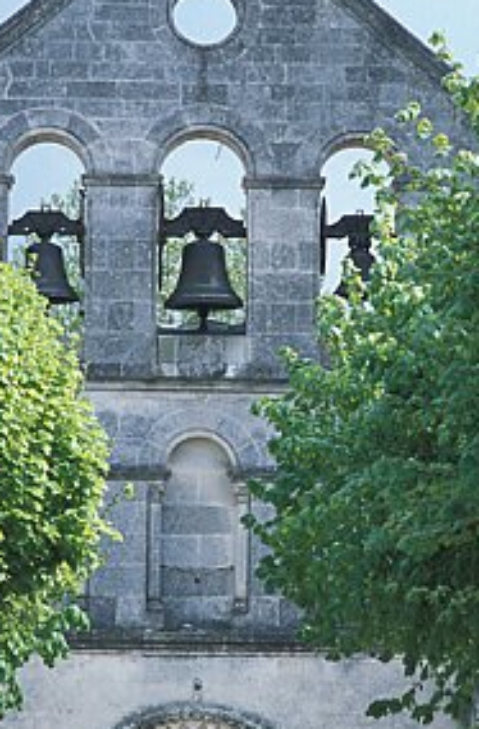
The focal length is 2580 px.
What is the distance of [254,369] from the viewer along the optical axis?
26866 millimetres

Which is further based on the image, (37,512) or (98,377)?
(98,377)

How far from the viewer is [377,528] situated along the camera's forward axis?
17105mm

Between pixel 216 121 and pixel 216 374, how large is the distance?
104 inches

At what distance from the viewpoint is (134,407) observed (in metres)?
26.9

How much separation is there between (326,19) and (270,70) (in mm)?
795

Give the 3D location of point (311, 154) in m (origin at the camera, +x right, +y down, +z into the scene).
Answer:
(0.74, -2.17, 26.88)

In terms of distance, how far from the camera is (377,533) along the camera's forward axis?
16.1 meters

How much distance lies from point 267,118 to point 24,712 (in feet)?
22.2

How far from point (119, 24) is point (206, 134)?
1.47 m

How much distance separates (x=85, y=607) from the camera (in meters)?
27.2

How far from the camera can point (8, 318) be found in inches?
735

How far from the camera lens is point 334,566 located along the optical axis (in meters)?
18.7

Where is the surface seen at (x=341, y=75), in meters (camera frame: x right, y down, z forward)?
(1.07, -3.01, 27.14)

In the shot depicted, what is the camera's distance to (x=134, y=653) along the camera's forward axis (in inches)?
1072

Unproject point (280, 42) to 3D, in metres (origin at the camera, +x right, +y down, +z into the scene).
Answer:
(0.43, -3.36, 27.18)

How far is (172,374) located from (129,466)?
3.49 feet

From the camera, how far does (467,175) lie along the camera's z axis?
680 inches

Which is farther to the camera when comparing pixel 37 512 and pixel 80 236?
pixel 80 236

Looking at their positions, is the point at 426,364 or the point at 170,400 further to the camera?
the point at 170,400

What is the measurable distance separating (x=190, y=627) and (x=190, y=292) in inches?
145
